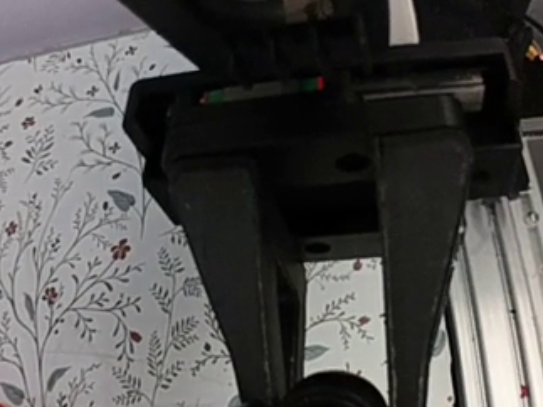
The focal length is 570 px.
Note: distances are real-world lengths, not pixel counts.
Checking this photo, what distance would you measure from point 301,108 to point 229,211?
0.028m

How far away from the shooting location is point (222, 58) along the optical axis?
0.311 feet

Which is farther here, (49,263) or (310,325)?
(49,263)

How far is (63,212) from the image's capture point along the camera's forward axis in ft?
1.668

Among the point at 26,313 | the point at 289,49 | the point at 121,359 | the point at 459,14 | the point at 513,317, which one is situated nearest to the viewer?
the point at 289,49

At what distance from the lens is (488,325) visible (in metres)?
0.385

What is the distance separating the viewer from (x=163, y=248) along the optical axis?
0.469 metres

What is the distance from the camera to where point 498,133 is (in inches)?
5.38

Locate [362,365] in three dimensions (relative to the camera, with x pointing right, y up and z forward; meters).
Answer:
(0.063, -0.115, 0.391)

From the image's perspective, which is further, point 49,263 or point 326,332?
point 49,263

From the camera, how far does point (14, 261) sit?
49.2cm

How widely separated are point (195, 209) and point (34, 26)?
2.109 ft

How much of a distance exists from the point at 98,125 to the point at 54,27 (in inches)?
8.18

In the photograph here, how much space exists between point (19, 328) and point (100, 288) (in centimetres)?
8.4

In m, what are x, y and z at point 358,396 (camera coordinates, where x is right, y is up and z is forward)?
(0.017, -0.037, 0.106)

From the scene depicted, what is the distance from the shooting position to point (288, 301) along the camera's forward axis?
15.8 cm

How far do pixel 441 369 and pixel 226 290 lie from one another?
0.303 meters

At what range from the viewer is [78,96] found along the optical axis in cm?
57.7

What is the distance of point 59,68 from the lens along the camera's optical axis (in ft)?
1.995

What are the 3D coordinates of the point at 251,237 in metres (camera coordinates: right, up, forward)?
(-0.004, -0.007, 0.122)

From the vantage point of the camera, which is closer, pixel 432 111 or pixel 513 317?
pixel 432 111

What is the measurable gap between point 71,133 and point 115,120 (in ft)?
0.161

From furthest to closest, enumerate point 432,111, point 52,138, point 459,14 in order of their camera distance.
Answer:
point 52,138, point 459,14, point 432,111
